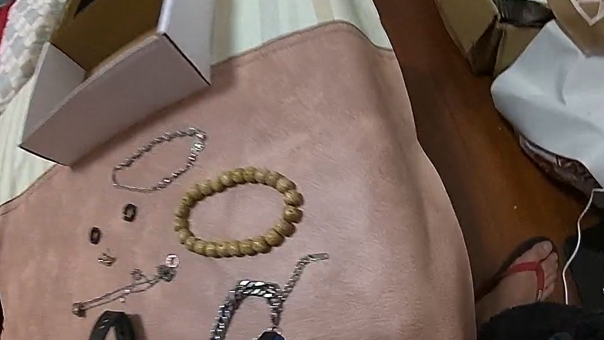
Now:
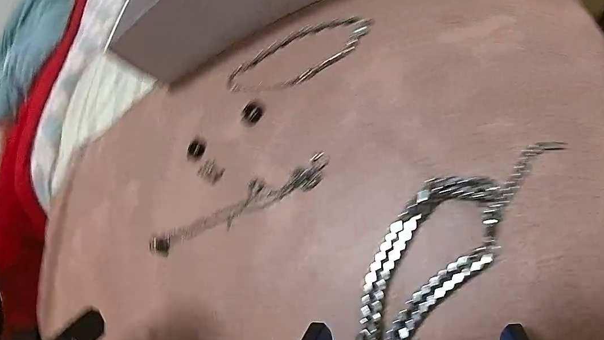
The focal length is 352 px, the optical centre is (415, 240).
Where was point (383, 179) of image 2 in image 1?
[212, 278]
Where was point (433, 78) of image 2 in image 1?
[243, 196]
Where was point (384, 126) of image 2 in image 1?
[211, 236]
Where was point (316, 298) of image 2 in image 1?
out of view
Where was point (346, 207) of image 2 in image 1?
[191, 297]
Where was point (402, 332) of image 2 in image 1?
out of view
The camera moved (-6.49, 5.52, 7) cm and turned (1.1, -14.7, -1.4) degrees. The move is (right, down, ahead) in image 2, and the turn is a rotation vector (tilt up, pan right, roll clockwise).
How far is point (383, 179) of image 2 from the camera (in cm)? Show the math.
In image 1: (212, 278)
Lens distortion: too large to triangulate
Depth ≈ 16.2 cm
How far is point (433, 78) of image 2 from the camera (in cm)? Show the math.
In image 1: (243, 196)
Lens distortion: too large to triangulate
Depth ≈ 16.5 cm
